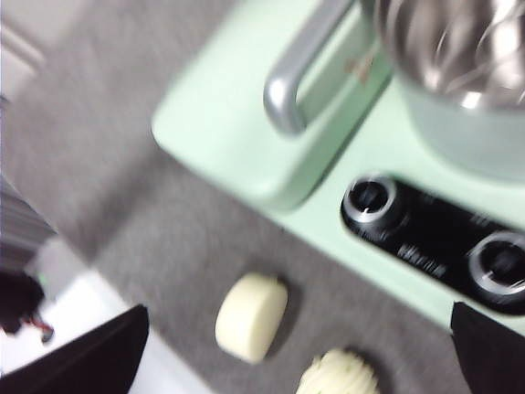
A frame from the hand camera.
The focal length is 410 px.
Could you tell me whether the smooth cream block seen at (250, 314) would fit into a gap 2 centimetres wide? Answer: No.
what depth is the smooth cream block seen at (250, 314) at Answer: 30.2 centimetres.
